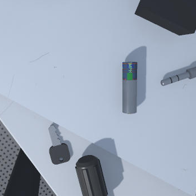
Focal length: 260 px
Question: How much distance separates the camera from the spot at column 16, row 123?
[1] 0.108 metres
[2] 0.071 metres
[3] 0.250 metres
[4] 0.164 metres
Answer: [3]

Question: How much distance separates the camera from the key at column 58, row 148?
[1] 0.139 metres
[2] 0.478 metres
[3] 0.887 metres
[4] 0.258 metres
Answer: [4]

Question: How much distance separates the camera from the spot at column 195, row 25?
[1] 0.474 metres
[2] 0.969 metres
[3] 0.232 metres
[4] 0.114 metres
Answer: [3]

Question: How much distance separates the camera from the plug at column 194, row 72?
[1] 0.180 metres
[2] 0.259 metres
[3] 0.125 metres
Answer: [2]

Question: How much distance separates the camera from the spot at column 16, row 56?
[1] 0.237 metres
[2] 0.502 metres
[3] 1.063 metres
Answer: [1]

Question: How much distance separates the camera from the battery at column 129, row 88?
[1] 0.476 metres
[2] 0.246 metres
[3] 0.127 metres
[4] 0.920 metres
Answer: [2]

